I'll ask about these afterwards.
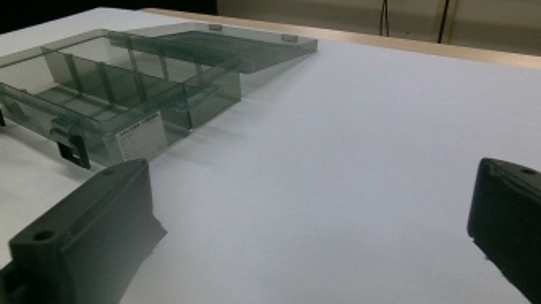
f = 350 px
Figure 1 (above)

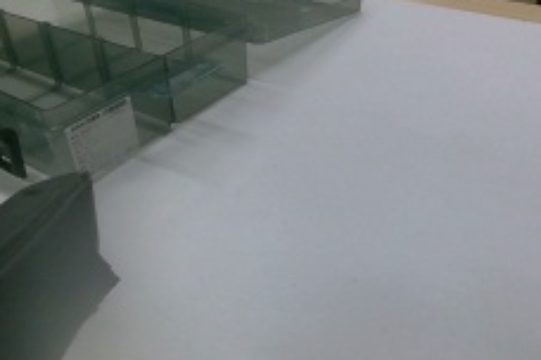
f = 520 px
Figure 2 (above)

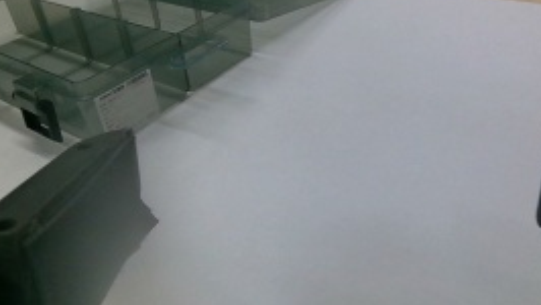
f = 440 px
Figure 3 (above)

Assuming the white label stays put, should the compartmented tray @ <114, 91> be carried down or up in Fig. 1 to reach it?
down
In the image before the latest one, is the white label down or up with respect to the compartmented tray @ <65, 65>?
down
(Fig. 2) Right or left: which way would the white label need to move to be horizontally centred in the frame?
right
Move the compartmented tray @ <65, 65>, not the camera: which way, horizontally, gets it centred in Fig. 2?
right
